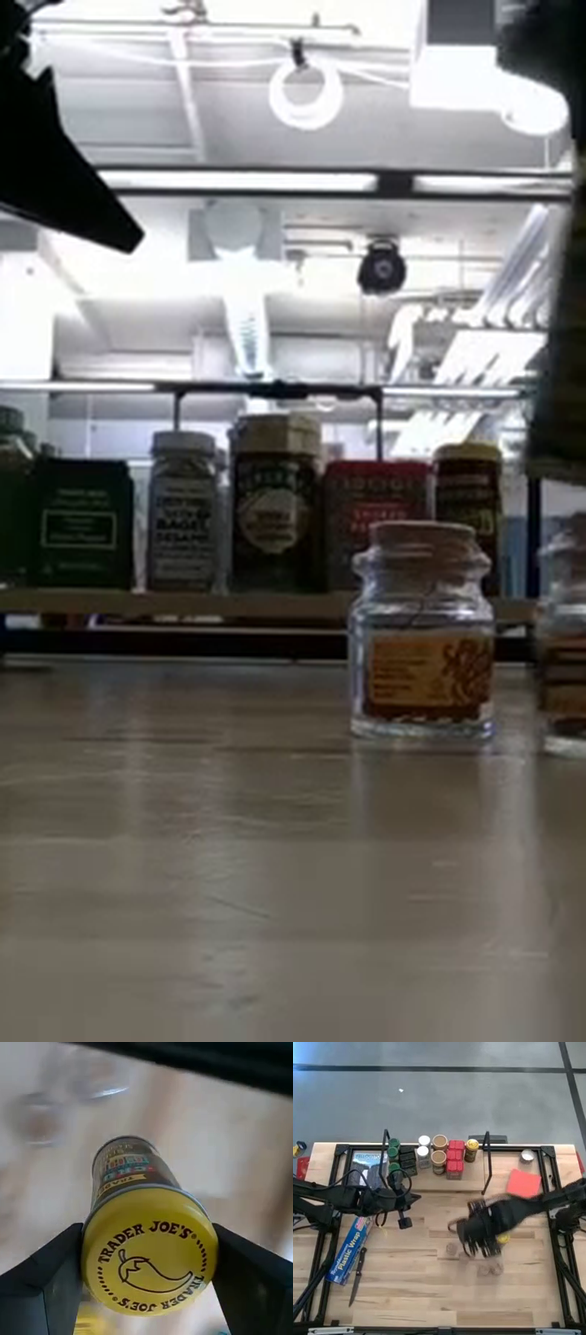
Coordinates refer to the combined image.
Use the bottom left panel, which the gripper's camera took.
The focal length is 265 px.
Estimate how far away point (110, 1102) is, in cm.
24.6
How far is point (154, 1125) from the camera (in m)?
0.259
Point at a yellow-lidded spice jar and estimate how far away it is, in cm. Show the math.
Pixel: (148, 1248)
Edges: (84, 1223), (214, 1231)
Size in pixels = √((214 - 84)² + (1231 - 1223)²) = 130 px
Actual size ≈ 4.3 cm
Depth = focal length × actual size / size in pixels = 265 × 4.3 / 130 = 8.8 cm
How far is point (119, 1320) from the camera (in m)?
0.304
